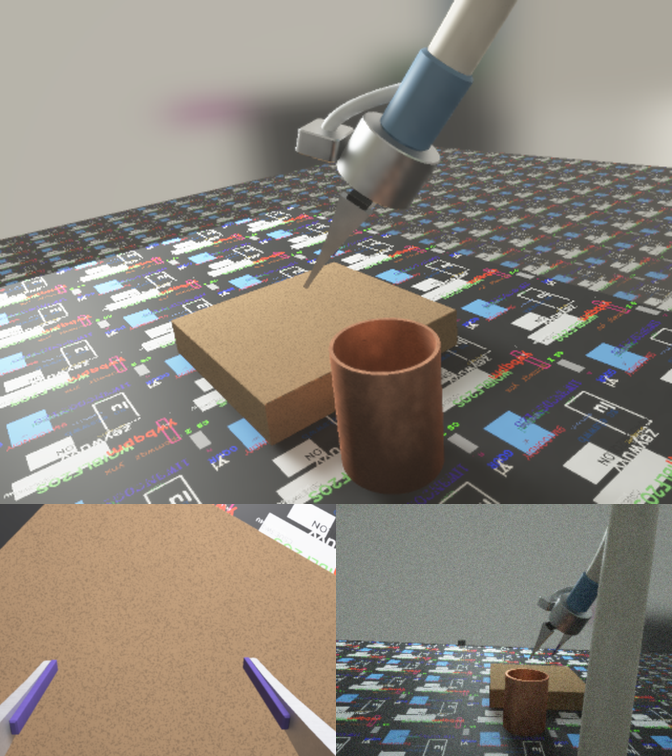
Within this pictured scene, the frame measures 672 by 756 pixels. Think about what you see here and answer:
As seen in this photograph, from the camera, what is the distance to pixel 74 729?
16.9cm

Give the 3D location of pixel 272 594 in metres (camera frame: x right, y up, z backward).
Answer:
(0.070, 0.024, -0.203)

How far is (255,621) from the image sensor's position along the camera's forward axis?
19.7 cm

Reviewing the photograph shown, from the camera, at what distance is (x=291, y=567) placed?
210 mm

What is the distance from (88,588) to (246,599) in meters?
0.104

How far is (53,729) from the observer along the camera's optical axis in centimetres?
16.8

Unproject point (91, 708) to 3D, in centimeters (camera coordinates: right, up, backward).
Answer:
(-4.4, -4.5, -17.3)

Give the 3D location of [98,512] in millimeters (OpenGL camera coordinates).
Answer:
(-49, 84, -207)

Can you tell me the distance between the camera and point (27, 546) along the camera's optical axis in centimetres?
19.5

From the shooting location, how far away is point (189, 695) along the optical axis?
18.0 centimetres

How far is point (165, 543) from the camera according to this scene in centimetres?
20.6

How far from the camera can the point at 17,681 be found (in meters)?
0.173

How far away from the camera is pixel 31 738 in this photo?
0.544ft

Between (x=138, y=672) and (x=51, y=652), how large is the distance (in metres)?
0.054
